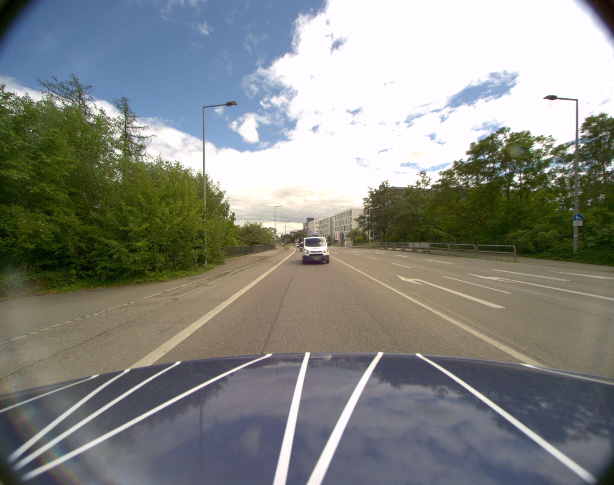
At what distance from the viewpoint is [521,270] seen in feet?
36.2

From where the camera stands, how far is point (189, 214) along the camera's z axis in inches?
431

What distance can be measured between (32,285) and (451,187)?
35.6 m

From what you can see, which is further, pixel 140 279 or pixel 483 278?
pixel 140 279

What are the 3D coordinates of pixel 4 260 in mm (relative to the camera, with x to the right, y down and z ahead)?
(-12010, 599, 8532)

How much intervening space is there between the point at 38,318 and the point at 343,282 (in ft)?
30.3

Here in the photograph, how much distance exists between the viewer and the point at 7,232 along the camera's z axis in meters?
7.79

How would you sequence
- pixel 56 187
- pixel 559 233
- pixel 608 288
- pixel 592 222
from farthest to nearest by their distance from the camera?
1. pixel 559 233
2. pixel 592 222
3. pixel 56 187
4. pixel 608 288

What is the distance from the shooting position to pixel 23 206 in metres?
8.46

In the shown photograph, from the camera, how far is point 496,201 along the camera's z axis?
847 inches

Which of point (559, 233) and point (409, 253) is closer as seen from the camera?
point (559, 233)

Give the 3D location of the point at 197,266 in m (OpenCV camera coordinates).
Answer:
(-6.30, 1.20, 12.24)

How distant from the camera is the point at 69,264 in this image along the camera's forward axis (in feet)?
32.8

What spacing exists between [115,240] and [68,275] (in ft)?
8.21

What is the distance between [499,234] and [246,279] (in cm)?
2320

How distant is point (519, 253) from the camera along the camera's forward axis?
16057 mm

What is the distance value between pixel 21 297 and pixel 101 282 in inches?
86.7

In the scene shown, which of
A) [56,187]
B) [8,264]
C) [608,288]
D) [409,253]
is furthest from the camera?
[409,253]

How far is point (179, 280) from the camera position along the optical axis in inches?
426

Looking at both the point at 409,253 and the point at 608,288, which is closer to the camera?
the point at 608,288

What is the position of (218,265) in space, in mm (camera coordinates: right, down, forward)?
(-6128, 1412, 14664)

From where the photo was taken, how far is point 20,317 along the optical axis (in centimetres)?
594

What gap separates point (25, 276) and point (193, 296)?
23.7ft
